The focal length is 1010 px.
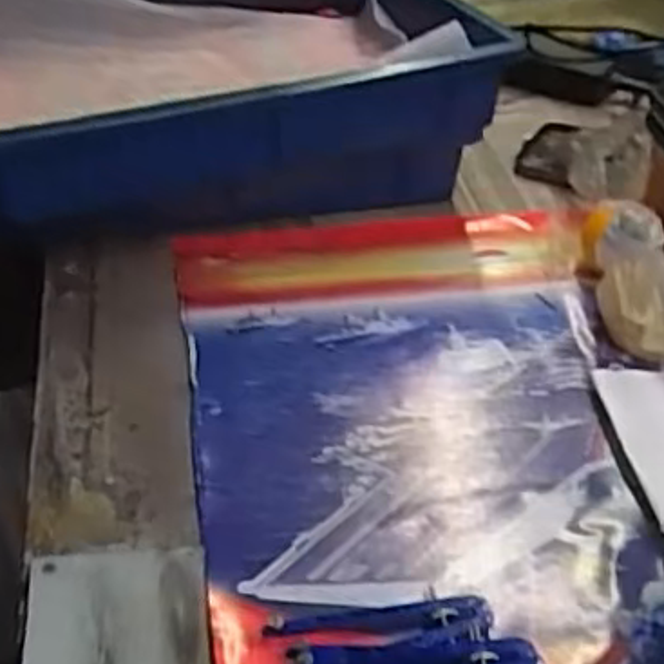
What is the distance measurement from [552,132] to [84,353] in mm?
523

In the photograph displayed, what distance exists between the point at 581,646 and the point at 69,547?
0.956 ft

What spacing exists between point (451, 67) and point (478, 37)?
2.54 inches

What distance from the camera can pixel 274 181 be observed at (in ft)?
2.83

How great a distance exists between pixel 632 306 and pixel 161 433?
1.136 ft

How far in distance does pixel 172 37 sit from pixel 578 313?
0.43m

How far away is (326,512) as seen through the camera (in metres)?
0.61

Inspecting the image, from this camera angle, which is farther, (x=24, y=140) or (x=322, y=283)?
(x=322, y=283)

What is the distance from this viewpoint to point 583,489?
2.064 feet

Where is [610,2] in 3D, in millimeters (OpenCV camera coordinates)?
(352, -415, 1291)

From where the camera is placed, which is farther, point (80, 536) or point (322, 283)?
point (322, 283)

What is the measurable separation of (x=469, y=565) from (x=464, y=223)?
1.231 feet

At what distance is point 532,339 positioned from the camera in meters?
0.76

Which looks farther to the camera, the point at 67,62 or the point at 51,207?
the point at 67,62

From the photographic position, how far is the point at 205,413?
683mm

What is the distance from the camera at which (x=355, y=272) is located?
0.82m

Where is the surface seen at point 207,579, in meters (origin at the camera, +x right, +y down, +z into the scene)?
(-0.069, 0.137, 0.557)

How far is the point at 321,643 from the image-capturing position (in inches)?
20.65

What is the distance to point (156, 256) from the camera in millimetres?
855

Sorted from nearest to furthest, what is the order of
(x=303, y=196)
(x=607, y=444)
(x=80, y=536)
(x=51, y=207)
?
1. (x=80, y=536)
2. (x=607, y=444)
3. (x=51, y=207)
4. (x=303, y=196)

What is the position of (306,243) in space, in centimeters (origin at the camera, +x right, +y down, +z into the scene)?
(-2.1, -7.4, 85.3)

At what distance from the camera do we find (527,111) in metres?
1.08

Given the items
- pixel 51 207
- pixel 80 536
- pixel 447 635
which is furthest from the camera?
pixel 51 207
